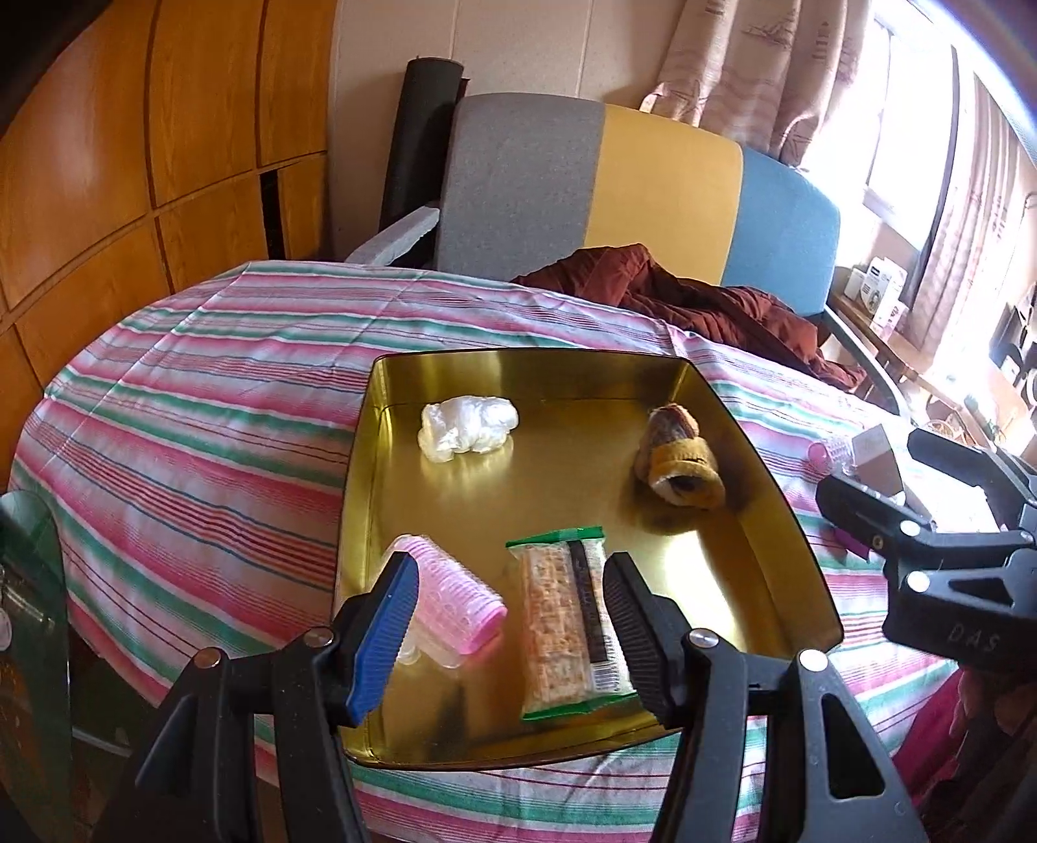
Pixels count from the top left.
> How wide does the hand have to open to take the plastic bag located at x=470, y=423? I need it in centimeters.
4.0
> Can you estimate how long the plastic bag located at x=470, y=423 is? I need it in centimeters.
7.4
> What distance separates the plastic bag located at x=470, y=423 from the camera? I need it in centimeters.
27.6
